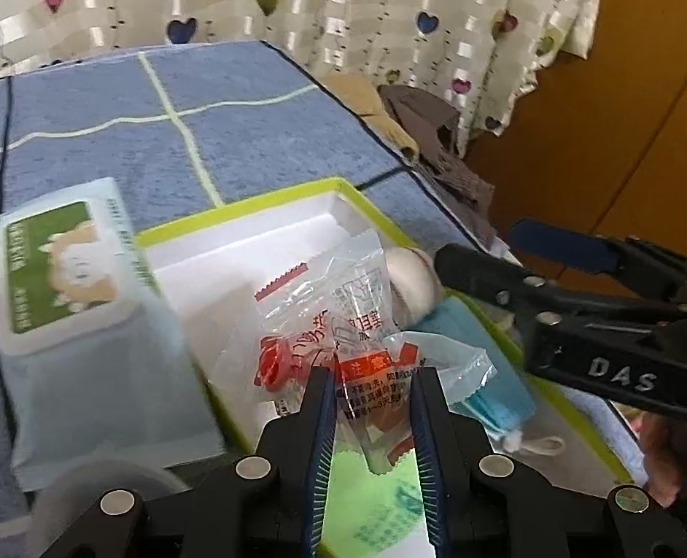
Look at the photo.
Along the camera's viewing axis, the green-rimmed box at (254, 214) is 0.29 metres out.
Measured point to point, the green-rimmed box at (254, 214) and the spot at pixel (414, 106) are 0.69 metres apart.
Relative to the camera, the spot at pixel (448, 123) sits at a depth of 0.92 metres.
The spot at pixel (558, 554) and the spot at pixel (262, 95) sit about 0.46 metres from each other.
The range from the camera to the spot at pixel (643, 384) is 0.11 metres.
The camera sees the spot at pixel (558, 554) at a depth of 0.05 metres.
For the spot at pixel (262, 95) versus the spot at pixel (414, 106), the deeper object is the spot at pixel (414, 106).
